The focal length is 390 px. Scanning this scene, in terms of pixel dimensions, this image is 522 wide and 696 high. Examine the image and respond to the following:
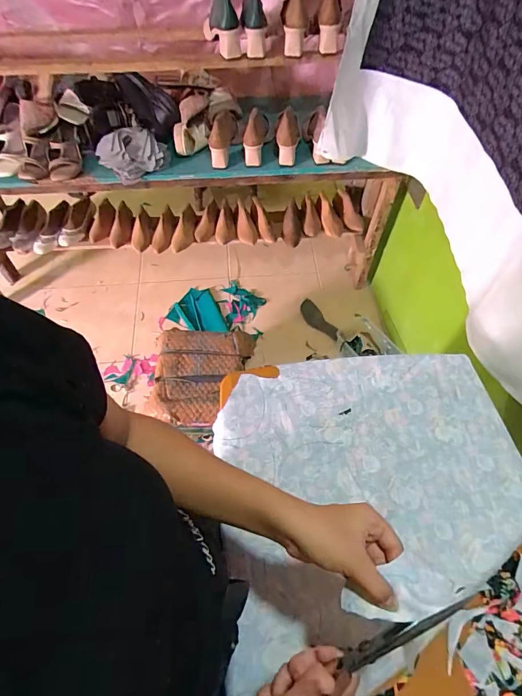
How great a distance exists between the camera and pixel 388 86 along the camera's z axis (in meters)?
1.073

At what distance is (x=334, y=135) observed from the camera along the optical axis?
3.821ft

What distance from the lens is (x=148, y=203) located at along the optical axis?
1.948 m

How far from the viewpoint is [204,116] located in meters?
1.137

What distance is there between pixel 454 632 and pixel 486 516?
0.533ft

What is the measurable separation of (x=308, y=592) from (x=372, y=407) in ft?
0.979

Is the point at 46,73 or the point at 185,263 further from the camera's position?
the point at 185,263

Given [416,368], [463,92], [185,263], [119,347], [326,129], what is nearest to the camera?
[416,368]

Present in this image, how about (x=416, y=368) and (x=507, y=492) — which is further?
(x=416, y=368)

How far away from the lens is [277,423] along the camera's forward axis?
2.134ft

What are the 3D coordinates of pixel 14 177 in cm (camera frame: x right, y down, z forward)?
(-75.0, -51.9, 119.3)

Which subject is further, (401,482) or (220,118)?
(220,118)

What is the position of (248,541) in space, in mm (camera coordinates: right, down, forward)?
(-17, 275, 557)

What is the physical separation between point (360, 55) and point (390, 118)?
0.204 meters

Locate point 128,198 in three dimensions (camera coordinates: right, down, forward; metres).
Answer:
(-0.621, -0.698, 1.833)

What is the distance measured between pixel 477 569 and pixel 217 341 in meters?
0.920

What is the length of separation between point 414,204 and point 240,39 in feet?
2.406

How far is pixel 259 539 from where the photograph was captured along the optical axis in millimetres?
559

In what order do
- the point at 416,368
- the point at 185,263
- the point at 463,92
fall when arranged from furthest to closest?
the point at 185,263, the point at 463,92, the point at 416,368

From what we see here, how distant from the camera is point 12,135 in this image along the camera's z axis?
1207 mm

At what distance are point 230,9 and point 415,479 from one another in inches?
50.92

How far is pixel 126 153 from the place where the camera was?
45.29 inches

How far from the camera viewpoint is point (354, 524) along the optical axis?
350 mm
